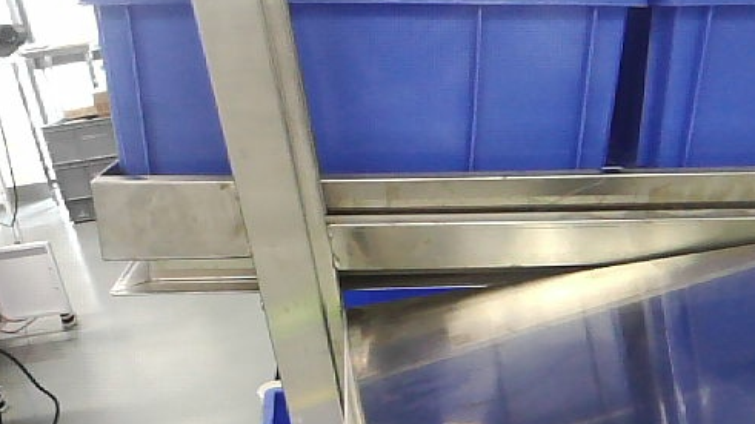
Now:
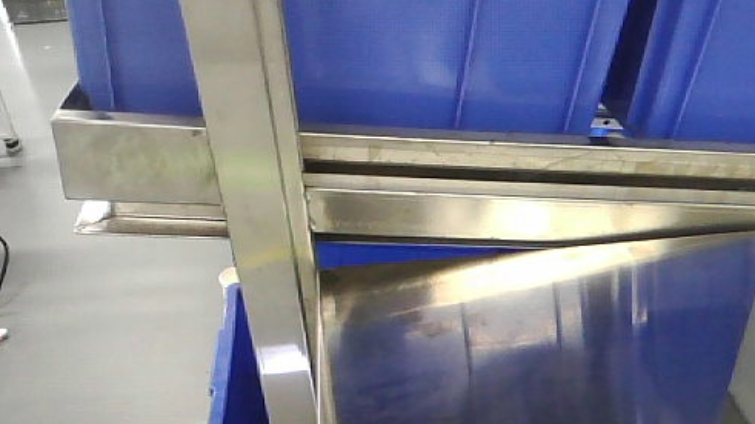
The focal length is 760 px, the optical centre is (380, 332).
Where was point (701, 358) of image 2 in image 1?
[740, 335]
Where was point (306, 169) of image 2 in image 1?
[328, 212]
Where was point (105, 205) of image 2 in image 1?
[140, 266]
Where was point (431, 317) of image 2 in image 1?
[458, 330]
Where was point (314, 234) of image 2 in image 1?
[339, 272]
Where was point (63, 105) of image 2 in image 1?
[103, 174]
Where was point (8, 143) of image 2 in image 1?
[64, 318]
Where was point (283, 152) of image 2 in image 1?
[304, 189]
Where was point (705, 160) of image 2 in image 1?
[718, 182]
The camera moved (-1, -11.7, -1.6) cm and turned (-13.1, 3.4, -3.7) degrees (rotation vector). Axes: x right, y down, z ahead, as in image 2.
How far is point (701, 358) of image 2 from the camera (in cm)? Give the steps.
Same point in image 1: (740, 335)
Lens distortion: small
Corrected for the turn = (740, 335) rotated by (13.1, -3.4, 3.7) degrees = (698, 183)
Disparity in y = 183 - 358 = -175 px
Pixels from centre = 183 - 332 = -149 px
Depth = (focal length · move down - pixels from centre · move ahead) / disparity = (760 · (-11.7) - (-149) · (-1.6)) / (-175) = (-8892 - 238.4) / (-175) = -9130.4 / (-175) = 52.2 cm
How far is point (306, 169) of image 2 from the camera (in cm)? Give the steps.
Same point in image 1: (328, 212)
Lens distortion: small
Corrected for the turn = (328, 212) rotated by (13.1, -3.4, 3.7) degrees = (292, 18)
Disparity in y = 18 - 169 = -151 px
Pixels from centre = 18 - 332 = -314 px
Depth = (focal length · move down - pixels from centre · move ahead) / disparity = (760 · (-11.7) - (-314) · (-1.6)) / (-151) = (-8892 - 502.4) / (-151) = -9394.4 / (-151) = 62.2 cm
